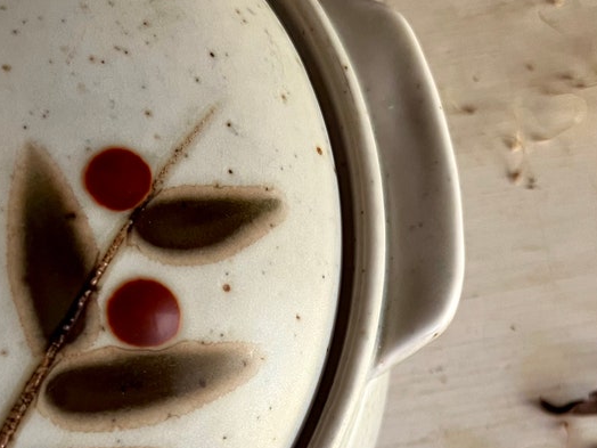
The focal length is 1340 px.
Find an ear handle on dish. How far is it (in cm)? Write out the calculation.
Position in the image: (407, 177)
Edges: (376, 2), (431, 337)
Size in pixels = sqrt((431 - 376)**2 + (337 - 2)**2) = 339 px
True size ~ 7.1 cm
Distance = focal length * true size / size in pixels = 1340 * 7.1 / 339 = 28.1 cm
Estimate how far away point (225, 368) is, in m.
0.233
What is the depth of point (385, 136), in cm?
28.2
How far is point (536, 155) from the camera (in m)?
0.394
